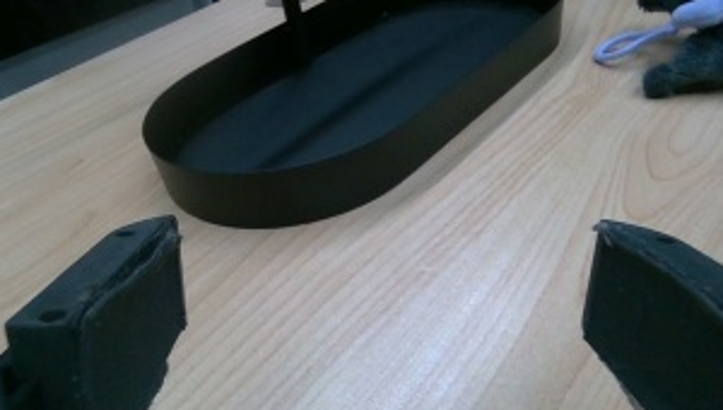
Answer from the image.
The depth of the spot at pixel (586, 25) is 0.357m.
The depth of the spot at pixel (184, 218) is 0.250m.
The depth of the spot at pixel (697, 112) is 0.257m.
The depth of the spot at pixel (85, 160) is 0.314m.
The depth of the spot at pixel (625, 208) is 0.212m.
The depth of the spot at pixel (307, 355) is 0.177m.
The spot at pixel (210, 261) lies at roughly 0.222m from the camera.
